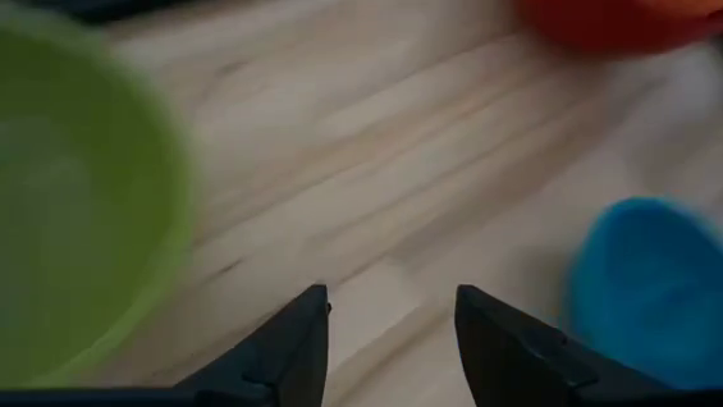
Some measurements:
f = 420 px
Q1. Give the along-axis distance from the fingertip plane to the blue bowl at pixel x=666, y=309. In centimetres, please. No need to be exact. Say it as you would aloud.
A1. Nineteen centimetres

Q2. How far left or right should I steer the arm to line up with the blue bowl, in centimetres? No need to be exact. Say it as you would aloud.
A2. Twenty-three centimetres right

